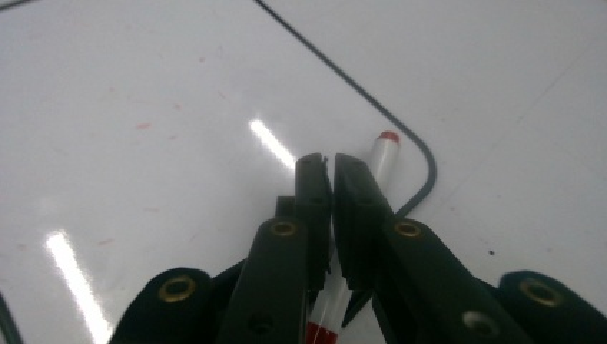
Camera-to-point at [507, 92] range? A rough figure will do.
171 mm.

Which sits further from the lens, the point at [103, 284] or the marker @ [387, 151]?
The marker @ [387, 151].

Need depth of the point at [444, 166] from the camera. A rough figure will do.
143 mm.

Distance of the point at [23, 175] from the lens? A rough figure will do.
118 mm.

